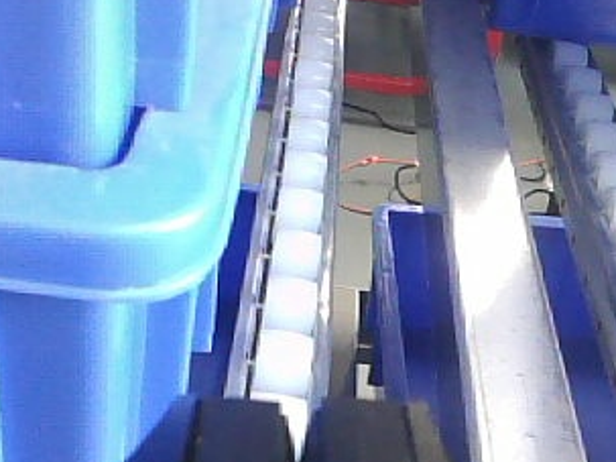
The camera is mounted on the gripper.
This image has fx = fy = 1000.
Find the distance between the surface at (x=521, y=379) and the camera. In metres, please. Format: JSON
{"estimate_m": 0.375}
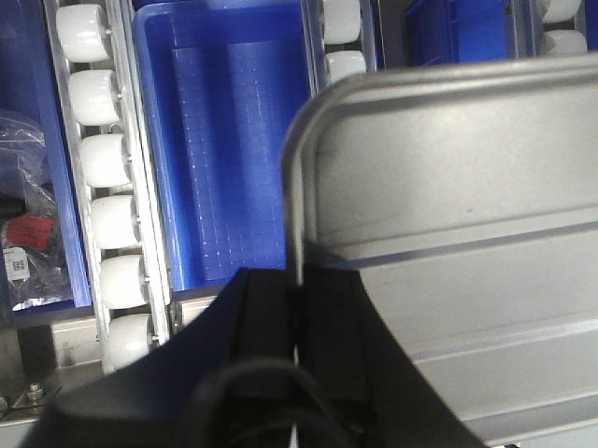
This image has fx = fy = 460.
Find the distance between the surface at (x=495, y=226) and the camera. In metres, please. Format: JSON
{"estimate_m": 0.149}
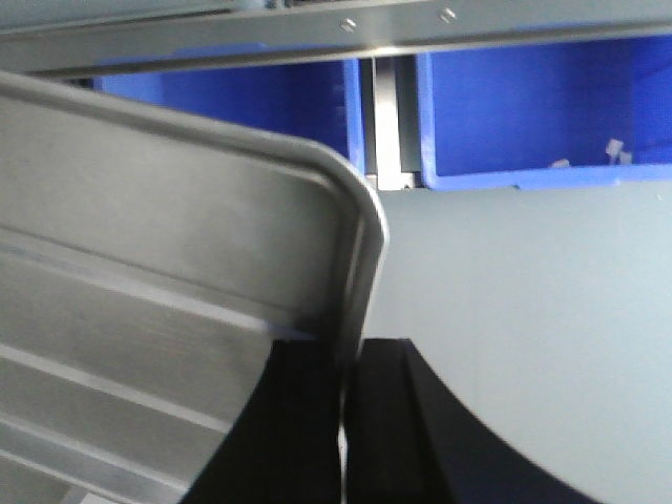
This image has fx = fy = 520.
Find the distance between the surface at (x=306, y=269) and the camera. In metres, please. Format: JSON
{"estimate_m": 0.130}
